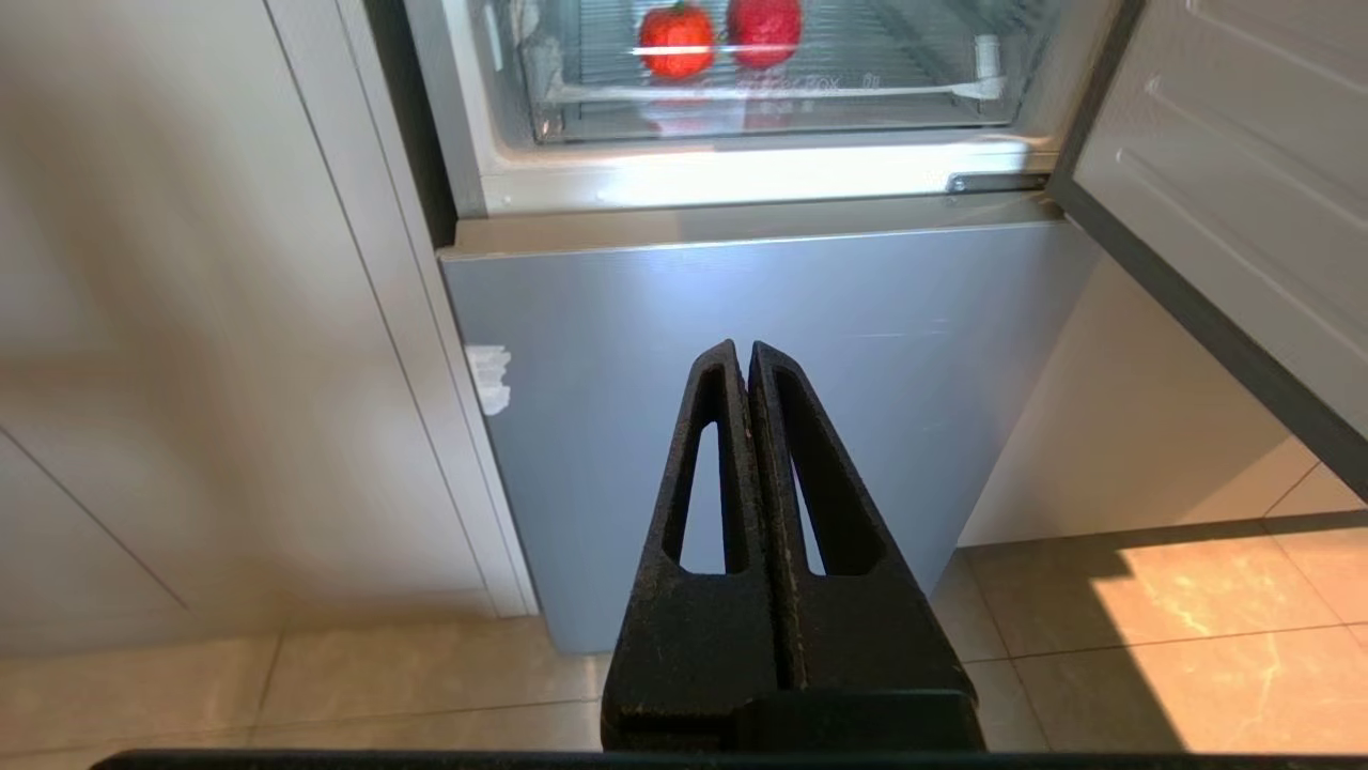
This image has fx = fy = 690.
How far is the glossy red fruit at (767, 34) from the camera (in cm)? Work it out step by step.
Physical size ≈ 6.9 cm
Opposite edges: (729, 34), (801, 34)
Size in pixels = 801 - 729 = 72 px
Distance = focal length · physical size / size in pixels = 690 · 6.9 / 72 = 66.1 cm
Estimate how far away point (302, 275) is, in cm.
67.3
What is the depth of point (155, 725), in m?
1.073
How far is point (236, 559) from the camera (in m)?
1.006
